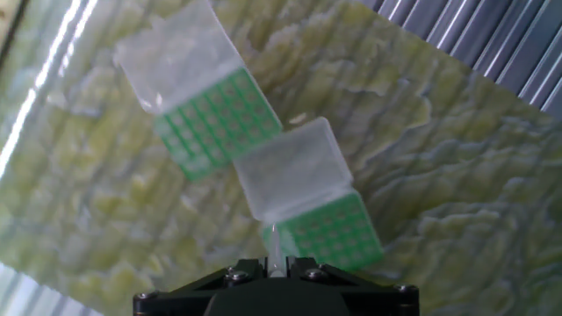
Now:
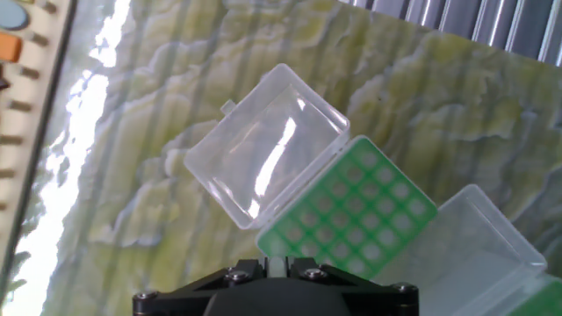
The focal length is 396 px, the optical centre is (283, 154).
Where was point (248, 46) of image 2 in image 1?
out of view
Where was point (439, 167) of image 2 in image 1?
[325, 106]
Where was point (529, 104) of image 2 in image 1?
[406, 72]
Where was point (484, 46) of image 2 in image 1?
[384, 18]
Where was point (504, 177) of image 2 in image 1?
[371, 125]
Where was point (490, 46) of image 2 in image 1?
[389, 19]
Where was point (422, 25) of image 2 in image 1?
out of view
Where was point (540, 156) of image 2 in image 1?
[403, 115]
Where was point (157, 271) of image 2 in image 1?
[98, 136]
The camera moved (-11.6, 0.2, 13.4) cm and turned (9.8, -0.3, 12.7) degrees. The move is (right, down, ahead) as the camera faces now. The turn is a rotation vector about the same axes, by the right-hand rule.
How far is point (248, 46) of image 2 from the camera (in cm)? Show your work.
In image 1: out of view, so can't triangulate
Estimated depth ≈ 44.3 cm
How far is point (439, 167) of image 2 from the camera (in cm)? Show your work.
In image 1: (325, 106)
Lens distortion: small
With the camera's turn undone = (325, 106) rotated by (-9.8, 0.3, -12.7) degrees = (323, 165)
Disparity in x = 323 - 439 = -116 px
Pixels from centre = 323 - 283 = 40 px
Depth = (focal length × move right - pixels from centre × move ahead) / disparity = (396 × (-11.6) - 40 × 13.4) / (-116) = (-4593.6 - 536) / (-116) = -5129.6 / (-116) = 44.2 cm
